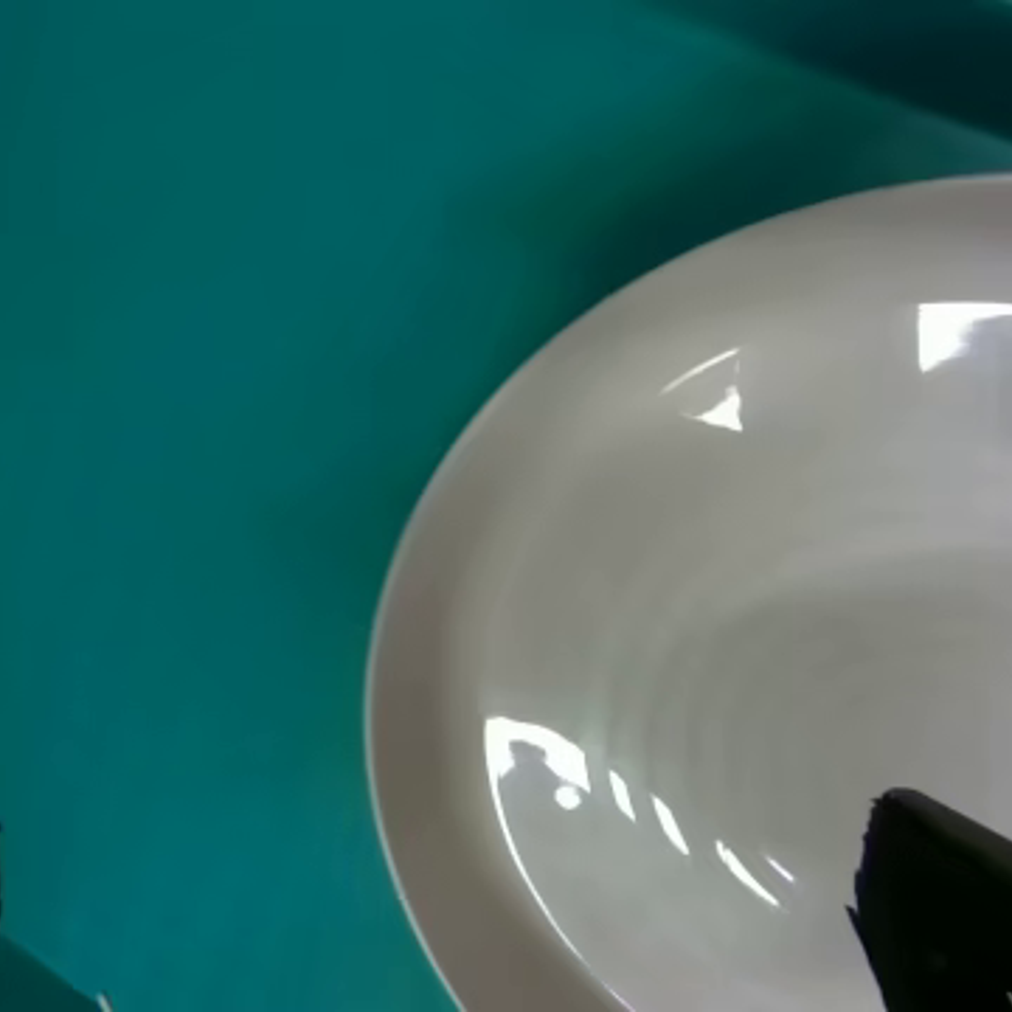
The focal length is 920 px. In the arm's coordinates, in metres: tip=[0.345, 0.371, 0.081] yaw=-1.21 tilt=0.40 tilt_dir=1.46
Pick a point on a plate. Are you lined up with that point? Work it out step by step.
Plate: at (872, 521)
Where the gripper would land: (585, 587)
Error right in the picture ≈ 0.047 m
Error up in the picture ≈ 0.017 m
Picture right, in the arm's axes = (cos(yaw), sin(yaw)) = (cos(-1.21), sin(-1.21)) = (0.353, -0.936)
Picture up, in the arm's axes = (-sin(yaw), cos(yaw)) = (0.936, 0.353)
Move = error right × picture right + error up × picture up = 0.047 × (0.353, -0.936) + 0.017 × (0.936, 0.353) = (0.033, -0.038) m
Goal = tip + move = (0.345, 0.371) + (0.033, -0.038) = (0.378, 0.333) m
Length of the move = √(0.033² + (-0.038)²) = 0.050 m
Lined up (within 0.02 m)? 0.050 ≥ 0.02, so no
